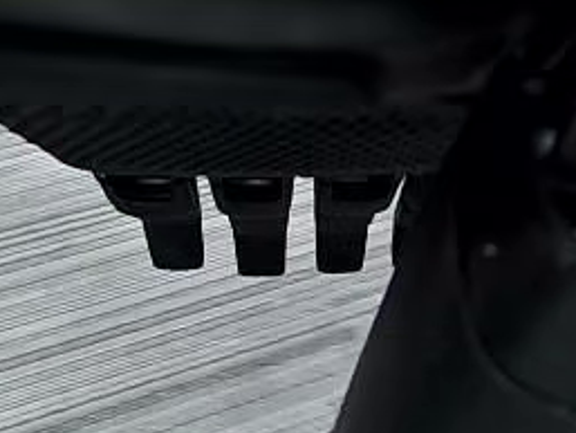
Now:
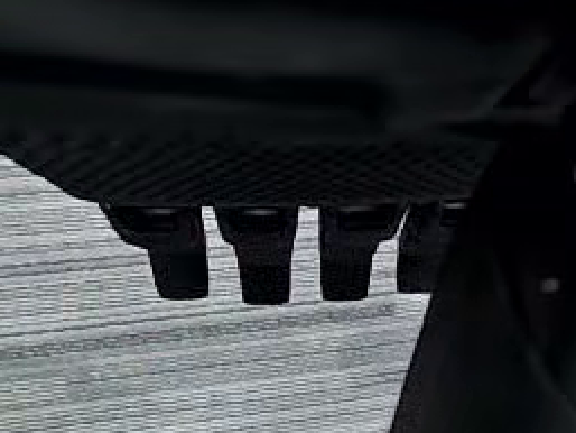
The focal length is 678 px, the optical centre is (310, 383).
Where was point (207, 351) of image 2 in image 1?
[189, 408]
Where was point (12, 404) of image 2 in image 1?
out of view
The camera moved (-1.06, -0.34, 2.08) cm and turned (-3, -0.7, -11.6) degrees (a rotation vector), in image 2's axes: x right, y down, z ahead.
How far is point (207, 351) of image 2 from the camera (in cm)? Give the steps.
Match in image 1: (189, 408)
Lens distortion: small
With the camera's turn undone = (189, 408) rotated by (3, 0.7, 11.6) degrees = (198, 349)
Parallax in x = 198 - 207 = -9 px, too small to triangulate
Depth by eye ≈ 61.7 cm
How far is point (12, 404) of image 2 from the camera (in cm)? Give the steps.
Match in image 1: out of view, so can't triangulate
Depth by eye ≈ 58.4 cm
